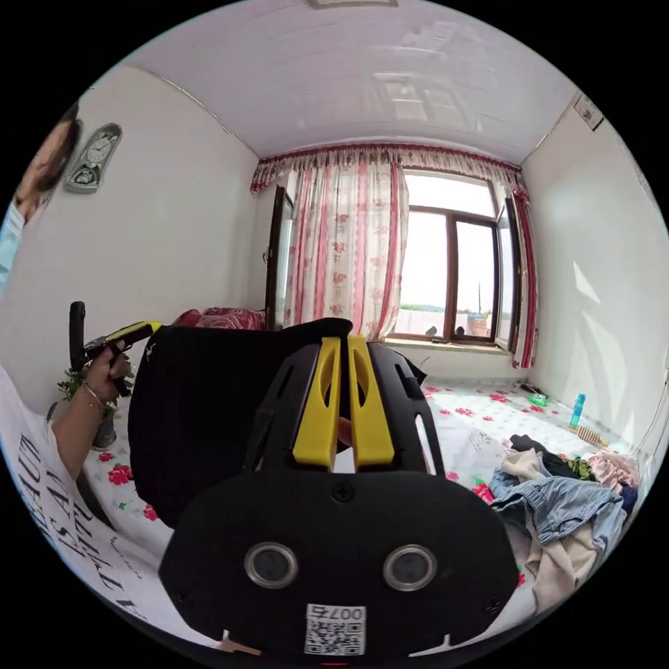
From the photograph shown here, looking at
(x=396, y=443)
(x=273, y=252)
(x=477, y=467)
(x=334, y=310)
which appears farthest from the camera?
(x=334, y=310)

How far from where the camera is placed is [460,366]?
5.167 feet

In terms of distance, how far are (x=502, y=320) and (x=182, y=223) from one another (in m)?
2.946

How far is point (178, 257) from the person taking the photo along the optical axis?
43.03 inches

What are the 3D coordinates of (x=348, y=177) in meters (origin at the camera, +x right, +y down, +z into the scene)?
(0.127, -1.595, 1.499)

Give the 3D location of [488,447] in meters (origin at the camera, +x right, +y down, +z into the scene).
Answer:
(0.755, 0.518, 0.703)

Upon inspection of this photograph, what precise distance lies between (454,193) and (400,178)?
608mm

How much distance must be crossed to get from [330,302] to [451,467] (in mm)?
1570

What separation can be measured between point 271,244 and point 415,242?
4.377ft

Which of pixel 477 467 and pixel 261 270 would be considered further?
pixel 261 270

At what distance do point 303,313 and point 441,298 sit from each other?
1352 millimetres

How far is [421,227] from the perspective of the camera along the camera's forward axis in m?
1.628

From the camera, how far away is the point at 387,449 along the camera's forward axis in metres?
0.060

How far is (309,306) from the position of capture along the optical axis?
177.9cm

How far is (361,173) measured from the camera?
1.460 metres

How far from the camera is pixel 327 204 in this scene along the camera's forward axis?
158.4 centimetres

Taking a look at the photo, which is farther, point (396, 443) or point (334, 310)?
point (334, 310)

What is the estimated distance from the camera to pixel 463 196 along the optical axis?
56.74 inches

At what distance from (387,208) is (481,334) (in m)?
1.553

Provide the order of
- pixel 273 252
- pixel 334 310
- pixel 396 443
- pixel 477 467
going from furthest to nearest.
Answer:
1. pixel 334 310
2. pixel 273 252
3. pixel 477 467
4. pixel 396 443

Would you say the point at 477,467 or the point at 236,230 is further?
the point at 236,230

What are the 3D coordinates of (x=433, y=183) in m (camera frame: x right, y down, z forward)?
(1.018, -1.643, 1.479)

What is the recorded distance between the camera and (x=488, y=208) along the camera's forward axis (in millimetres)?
1401
